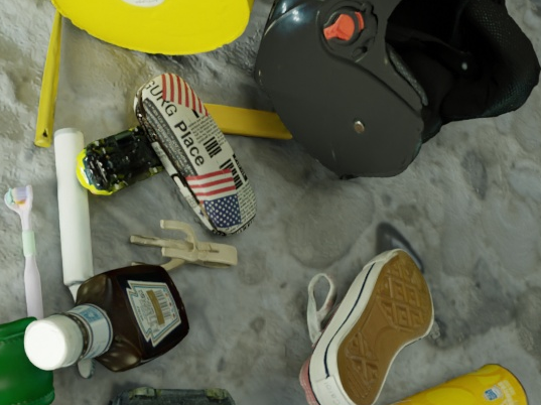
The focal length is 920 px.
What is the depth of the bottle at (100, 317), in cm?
71.7
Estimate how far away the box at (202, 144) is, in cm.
85.2
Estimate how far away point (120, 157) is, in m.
0.809
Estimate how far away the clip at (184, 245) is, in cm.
81.5
